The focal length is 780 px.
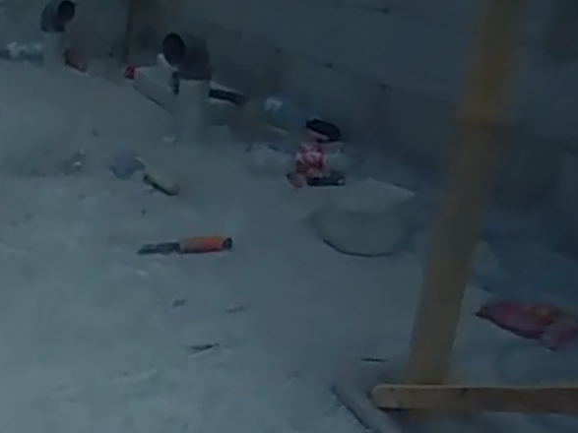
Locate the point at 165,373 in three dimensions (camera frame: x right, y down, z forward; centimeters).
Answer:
(-19.2, 24.5, 120.4)

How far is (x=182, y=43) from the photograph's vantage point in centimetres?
226.1

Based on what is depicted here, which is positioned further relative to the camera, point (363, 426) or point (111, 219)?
point (111, 219)

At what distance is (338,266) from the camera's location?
5.369 ft

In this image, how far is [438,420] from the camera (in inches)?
42.58

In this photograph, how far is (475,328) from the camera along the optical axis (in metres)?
1.390

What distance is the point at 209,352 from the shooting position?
1.271m

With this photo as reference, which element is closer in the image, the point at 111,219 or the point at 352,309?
the point at 352,309

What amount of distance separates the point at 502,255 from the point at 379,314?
1.240 feet

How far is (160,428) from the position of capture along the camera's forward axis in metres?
1.086

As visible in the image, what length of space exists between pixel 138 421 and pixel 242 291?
44.7 centimetres

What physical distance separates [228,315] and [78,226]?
0.559 meters

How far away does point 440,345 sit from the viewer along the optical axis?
110.7cm

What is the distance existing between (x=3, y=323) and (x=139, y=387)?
0.313m

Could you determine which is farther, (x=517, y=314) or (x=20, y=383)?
(x=517, y=314)

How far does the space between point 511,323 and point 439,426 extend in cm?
40.6

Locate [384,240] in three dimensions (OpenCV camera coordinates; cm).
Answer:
(21.0, 5.3, 171.6)

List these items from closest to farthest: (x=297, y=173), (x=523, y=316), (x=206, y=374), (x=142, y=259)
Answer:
1. (x=206, y=374)
2. (x=523, y=316)
3. (x=142, y=259)
4. (x=297, y=173)

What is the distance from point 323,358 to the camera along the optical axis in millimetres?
1311

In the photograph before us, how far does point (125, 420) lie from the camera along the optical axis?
1091 millimetres

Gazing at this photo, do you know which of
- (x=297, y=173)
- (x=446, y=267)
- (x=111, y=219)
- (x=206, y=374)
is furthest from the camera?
(x=297, y=173)

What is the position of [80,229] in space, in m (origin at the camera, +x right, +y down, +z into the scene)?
(-0.479, 0.031, 1.763)

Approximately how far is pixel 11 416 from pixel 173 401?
232mm
